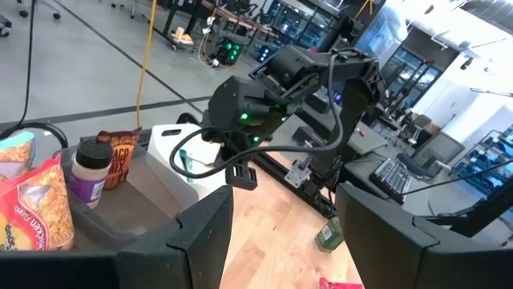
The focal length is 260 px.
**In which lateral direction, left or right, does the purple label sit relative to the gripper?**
left

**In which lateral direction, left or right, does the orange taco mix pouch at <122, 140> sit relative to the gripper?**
left

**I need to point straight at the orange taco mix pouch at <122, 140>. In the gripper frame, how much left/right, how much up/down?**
left 23.3cm / down 7.7cm

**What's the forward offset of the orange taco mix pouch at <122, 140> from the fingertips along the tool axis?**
30.2cm

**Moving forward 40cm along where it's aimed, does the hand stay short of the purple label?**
no

